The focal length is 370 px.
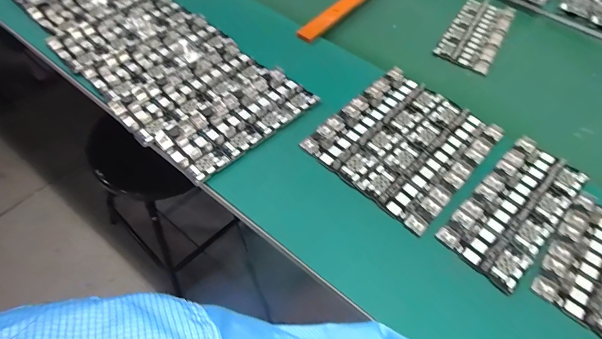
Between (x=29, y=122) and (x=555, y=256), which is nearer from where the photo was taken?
(x=555, y=256)

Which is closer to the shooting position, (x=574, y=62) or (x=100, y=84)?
(x=100, y=84)

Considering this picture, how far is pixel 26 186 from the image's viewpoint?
126.3 cm

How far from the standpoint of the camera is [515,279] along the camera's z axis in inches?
16.53

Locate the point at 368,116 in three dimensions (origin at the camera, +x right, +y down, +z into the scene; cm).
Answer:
(9.9, -7.7, 55.0)

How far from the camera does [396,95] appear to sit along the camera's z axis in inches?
22.82

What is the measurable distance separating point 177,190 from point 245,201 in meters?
0.387

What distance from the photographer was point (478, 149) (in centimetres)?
52.7

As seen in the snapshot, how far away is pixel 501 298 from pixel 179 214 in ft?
3.550

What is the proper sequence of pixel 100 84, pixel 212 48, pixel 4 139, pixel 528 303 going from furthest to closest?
pixel 4 139 → pixel 212 48 → pixel 100 84 → pixel 528 303

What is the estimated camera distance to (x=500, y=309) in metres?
0.417

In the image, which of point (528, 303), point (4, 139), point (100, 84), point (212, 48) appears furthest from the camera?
point (4, 139)

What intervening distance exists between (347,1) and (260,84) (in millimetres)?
286

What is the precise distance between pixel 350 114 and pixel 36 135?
4.915 ft

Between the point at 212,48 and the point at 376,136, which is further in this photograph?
the point at 212,48

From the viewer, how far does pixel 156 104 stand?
1.765 ft

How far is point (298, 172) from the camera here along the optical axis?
1.634 ft

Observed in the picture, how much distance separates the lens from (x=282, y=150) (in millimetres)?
509

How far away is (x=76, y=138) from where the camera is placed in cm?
158.3

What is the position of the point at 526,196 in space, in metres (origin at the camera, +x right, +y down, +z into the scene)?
(0.289, 0.034, 0.483)

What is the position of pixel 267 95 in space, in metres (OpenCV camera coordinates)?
(-0.051, -0.112, 0.565)

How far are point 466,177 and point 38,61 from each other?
62.71 inches

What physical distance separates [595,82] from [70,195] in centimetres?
145.8
